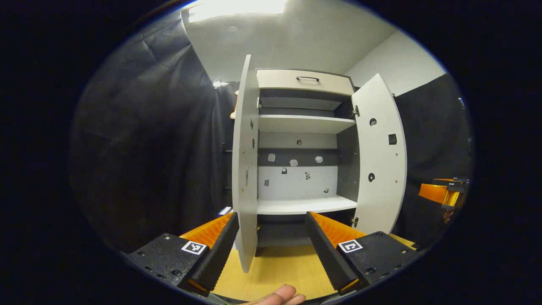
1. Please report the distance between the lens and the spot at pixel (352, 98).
around 55.4 centimeters
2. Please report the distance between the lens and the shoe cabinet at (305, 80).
around 56.8 centimeters
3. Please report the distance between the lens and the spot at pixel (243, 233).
around 27.9 centimeters
